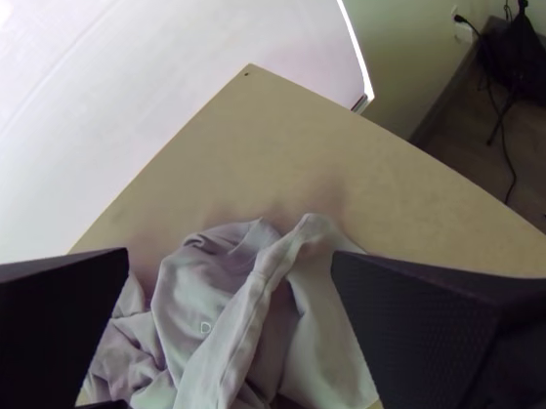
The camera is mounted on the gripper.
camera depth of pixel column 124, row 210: 0.47m
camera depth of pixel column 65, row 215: 0.48m
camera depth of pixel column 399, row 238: 0.29m
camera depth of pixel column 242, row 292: 0.25m
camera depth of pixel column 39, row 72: 0.35m
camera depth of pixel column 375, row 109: 0.91m
